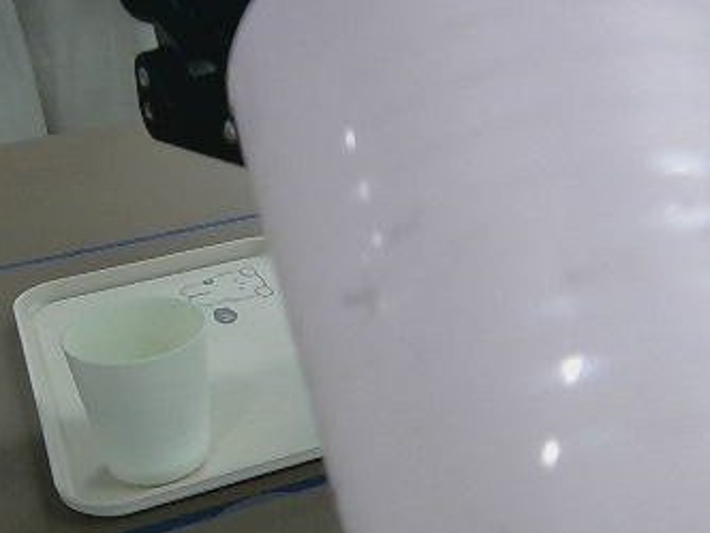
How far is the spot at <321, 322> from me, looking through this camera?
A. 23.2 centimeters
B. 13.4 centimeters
B. 13.4 centimeters
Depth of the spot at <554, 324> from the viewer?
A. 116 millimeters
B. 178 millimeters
A. 116 millimeters
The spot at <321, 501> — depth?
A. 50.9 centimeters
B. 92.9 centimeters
A. 50.9 centimeters
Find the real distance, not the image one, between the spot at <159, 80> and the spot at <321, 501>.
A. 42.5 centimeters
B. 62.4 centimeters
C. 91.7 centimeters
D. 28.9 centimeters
D. 28.9 centimeters
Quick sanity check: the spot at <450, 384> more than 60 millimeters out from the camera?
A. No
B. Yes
B. Yes
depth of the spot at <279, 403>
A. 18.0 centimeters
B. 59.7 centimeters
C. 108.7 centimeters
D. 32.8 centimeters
B. 59.7 centimeters
